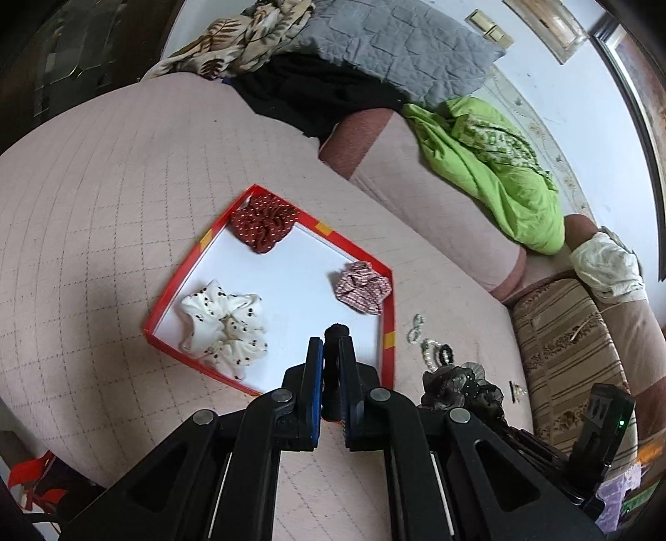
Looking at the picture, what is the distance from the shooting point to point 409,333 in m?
0.404

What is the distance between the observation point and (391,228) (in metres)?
0.580

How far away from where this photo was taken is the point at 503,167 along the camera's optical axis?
1.849ft

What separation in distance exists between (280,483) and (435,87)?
0.894 metres

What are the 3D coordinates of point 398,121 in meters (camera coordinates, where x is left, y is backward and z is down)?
(-0.183, -0.588, -0.428)

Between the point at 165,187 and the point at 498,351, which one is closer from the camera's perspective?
the point at 165,187

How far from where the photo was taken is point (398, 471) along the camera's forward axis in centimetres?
4.6

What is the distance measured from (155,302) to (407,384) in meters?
0.337

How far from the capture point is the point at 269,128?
1.674ft

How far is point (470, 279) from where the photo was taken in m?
0.716

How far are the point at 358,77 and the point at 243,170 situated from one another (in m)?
0.455

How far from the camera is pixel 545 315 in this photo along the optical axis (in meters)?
0.644

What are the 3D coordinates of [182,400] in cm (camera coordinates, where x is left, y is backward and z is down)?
(12.8, -17.4, 10.6)

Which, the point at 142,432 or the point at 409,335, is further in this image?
the point at 409,335

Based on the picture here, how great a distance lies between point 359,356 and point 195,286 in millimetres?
212

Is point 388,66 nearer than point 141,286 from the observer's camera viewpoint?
No

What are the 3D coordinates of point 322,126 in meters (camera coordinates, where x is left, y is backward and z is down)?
(0.025, -0.606, -0.411)

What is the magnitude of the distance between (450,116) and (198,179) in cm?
68.0

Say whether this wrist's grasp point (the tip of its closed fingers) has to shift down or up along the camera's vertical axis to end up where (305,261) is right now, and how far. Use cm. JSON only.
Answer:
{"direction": "up", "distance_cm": 5.7}

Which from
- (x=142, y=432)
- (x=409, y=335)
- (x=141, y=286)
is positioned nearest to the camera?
(x=142, y=432)

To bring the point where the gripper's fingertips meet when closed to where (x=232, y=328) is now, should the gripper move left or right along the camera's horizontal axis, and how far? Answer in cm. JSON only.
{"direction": "left", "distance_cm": 8.7}

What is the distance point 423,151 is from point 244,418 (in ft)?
2.276

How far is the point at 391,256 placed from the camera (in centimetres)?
50.5

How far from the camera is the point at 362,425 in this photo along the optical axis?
69 mm

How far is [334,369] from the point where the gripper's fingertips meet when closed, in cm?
2.0

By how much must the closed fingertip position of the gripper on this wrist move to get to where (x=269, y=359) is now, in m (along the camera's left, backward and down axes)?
(0.062, -0.111, 0.047)

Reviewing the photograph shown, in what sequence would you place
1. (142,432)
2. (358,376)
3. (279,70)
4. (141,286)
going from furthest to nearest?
1. (279,70)
2. (141,286)
3. (142,432)
4. (358,376)
